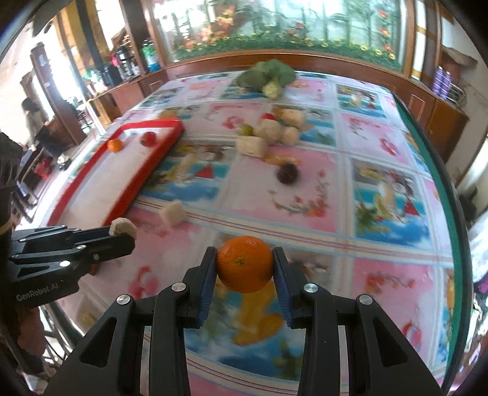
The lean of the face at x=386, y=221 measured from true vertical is 90°.
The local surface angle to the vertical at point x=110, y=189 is 89°.
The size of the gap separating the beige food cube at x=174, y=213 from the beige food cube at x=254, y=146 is 0.104 metres.
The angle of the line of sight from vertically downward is 37°.
